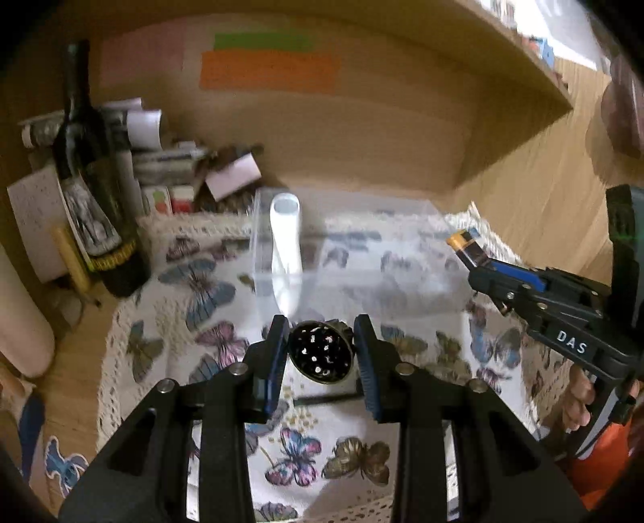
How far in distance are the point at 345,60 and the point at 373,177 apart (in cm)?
22.6

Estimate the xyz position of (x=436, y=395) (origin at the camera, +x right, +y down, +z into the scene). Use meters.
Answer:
(0.036, 0.042, 0.062)

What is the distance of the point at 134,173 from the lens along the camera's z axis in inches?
7.95

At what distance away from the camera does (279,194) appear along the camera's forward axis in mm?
303

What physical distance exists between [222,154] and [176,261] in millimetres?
151

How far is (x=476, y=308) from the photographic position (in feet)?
0.967

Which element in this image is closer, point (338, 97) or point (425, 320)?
point (425, 320)

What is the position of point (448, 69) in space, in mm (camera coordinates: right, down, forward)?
(234, -352, 308)

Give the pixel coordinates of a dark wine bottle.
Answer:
(90, 180)

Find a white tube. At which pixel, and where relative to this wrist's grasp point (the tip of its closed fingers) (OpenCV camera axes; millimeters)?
[286, 241], offset (-38, -54, 135)

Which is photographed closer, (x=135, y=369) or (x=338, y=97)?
(x=135, y=369)

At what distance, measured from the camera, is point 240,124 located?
0.319 m

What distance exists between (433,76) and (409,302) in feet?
1.299

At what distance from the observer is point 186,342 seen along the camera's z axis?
0.200 meters

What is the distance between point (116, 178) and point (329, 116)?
0.317 metres

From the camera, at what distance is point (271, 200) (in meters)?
0.296

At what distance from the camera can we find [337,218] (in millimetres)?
388

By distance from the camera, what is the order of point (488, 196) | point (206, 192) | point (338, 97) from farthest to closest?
point (488, 196), point (338, 97), point (206, 192)

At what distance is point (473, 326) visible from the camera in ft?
0.886
